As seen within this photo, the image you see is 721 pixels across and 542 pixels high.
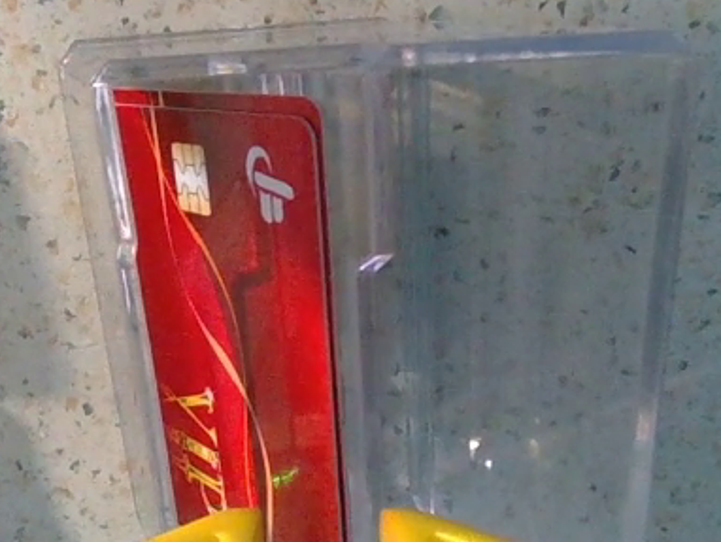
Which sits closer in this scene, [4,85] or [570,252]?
[4,85]

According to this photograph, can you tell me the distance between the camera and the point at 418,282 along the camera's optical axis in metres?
0.151

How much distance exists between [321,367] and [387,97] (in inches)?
2.26

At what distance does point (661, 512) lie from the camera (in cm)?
17.6

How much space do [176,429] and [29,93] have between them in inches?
2.67

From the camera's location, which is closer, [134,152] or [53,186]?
[134,152]

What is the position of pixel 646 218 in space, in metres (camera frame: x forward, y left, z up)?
(0.151, -0.057, 0.011)

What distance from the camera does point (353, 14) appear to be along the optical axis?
0.435ft

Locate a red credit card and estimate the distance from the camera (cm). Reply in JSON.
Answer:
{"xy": [244, 340], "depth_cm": 11.4}

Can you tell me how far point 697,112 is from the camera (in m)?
0.144

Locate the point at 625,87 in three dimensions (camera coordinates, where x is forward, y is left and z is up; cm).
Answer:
(14.2, -4.9, 3.4)

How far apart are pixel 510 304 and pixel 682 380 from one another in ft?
0.142

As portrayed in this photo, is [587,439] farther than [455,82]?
Yes

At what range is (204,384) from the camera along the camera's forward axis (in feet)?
0.408

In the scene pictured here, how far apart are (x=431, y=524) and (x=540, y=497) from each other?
3.80 inches

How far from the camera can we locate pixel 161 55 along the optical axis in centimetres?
13.2

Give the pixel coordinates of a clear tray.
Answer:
(546, 261)

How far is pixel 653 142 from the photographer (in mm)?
146

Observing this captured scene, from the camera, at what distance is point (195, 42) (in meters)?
0.132
